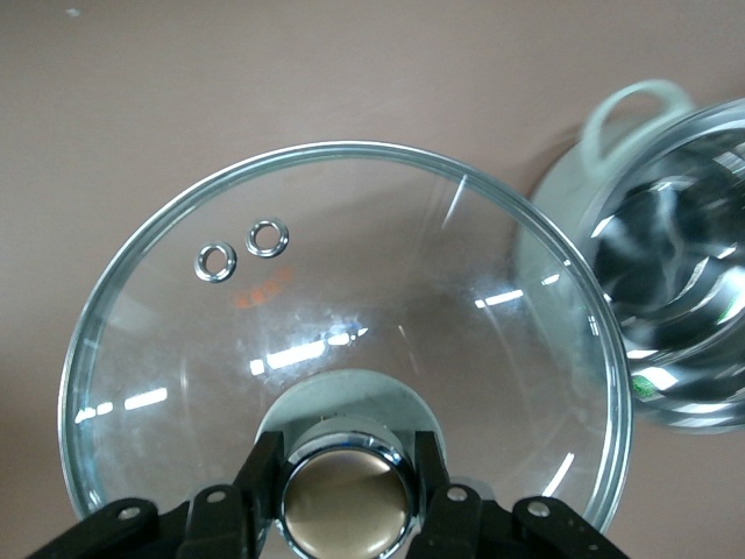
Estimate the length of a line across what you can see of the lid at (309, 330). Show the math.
True span: about 24.4 cm
Edge pixels: (78, 325), (619, 338)
Span in pixels = sqrt((619 - 78)^2 + (338 - 325)^2) = 541 px
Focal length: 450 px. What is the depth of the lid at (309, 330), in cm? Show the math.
Depth = focal length * true span / span in pixels = 450 * 24.4 / 541 = 20.3 cm
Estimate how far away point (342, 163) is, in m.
0.21
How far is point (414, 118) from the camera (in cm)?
40.8
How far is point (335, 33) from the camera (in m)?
0.39
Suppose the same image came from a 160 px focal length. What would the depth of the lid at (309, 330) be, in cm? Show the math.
Depth = focal length * true span / span in pixels = 160 * 24.4 / 541 = 7.2 cm
